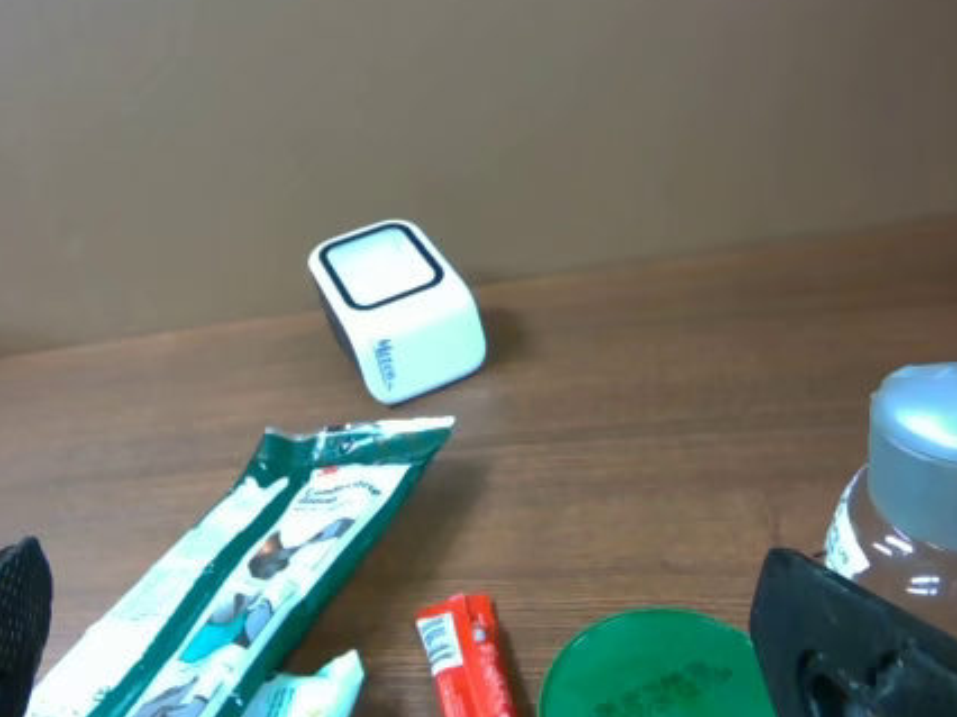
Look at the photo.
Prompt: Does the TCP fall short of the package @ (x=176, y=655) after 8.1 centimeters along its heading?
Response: Yes.

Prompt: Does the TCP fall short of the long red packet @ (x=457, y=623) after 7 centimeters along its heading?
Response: Yes.

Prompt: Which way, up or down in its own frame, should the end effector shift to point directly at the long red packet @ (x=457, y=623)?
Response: down

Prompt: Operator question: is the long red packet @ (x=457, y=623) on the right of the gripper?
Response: Yes.

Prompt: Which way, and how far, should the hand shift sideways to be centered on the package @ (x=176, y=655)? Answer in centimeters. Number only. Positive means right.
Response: -9.4

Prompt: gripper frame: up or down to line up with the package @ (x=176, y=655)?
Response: down

